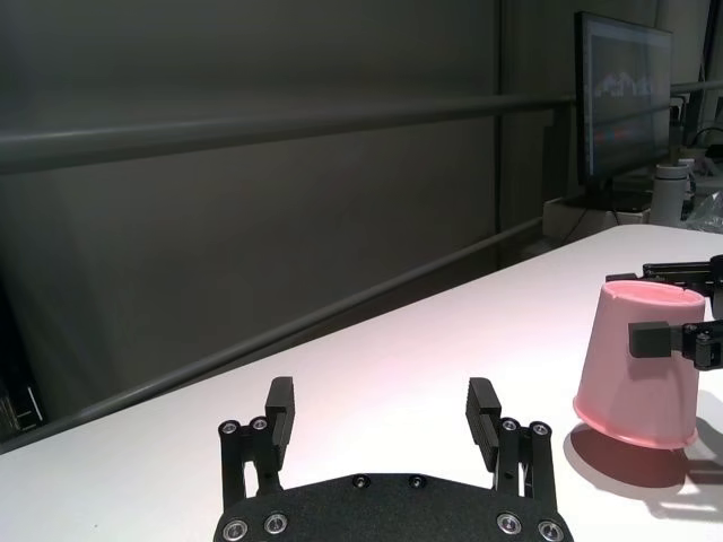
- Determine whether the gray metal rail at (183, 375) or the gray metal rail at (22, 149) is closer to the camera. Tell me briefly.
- Pretty sure it's the gray metal rail at (22, 149).
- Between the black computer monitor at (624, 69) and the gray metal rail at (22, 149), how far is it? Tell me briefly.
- The distance is about 1246 mm.
